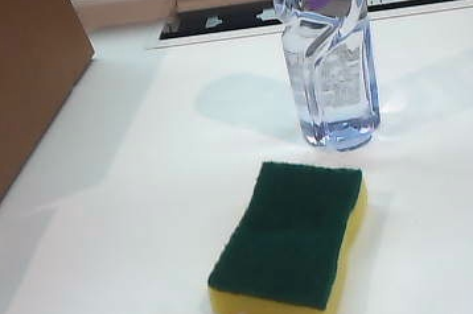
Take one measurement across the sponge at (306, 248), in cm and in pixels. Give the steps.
Actual size ≈ 6.9 cm
Opposite edges: (236, 229), (347, 260)
Size in the image = √((347 - 236)² + (260 - 229)²) = 115 px
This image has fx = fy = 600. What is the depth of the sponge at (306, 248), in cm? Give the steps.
Depth = focal length · actual size / size in the image = 600 · 6.9 / 115 = 36.0 cm
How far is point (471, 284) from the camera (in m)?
0.339
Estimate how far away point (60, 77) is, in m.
0.564
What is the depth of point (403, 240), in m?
0.371
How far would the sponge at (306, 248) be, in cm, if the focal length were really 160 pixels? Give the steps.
Depth = focal length · actual size / size in the image = 160 · 6.9 / 115 = 9.6 cm
